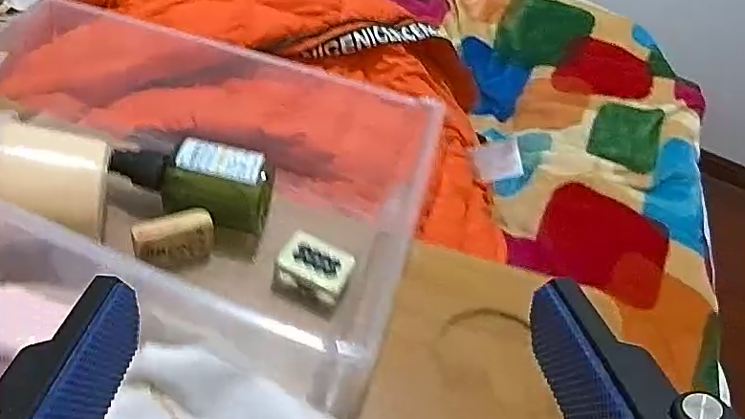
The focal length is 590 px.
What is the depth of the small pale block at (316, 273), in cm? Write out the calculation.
Real size ~ 3.7 cm
Endpoints: (278, 254), (346, 289)
Size in the image = sqrt((346 - 278)**2 + (289 - 254)**2) = 76 px
Distance from the camera = focal length * real size / size in the image = 590 * 3.7 / 76 = 28.7 cm
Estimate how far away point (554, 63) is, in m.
0.85
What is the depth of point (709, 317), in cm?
50.9
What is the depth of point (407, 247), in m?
0.22
